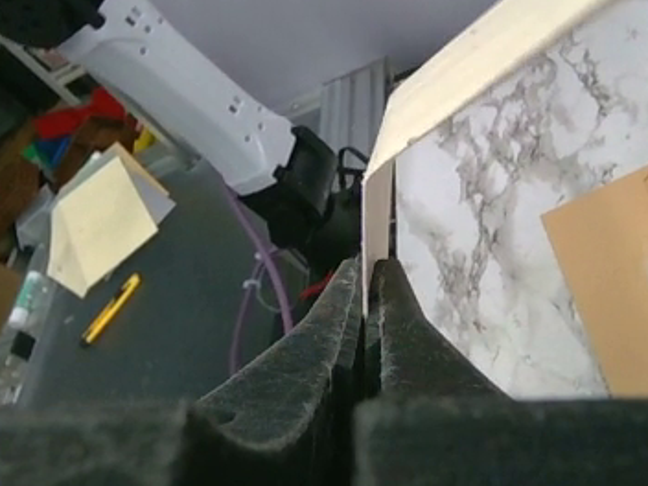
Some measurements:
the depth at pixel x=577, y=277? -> Approximately 58 centimeters.
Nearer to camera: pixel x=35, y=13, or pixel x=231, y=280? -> Should be pixel x=35, y=13.
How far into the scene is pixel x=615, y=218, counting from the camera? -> 58 centimeters.
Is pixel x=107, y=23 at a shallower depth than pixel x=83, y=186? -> Yes.
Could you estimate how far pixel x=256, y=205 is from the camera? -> About 65 centimeters.
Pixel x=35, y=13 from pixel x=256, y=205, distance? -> Around 24 centimeters, point to point.
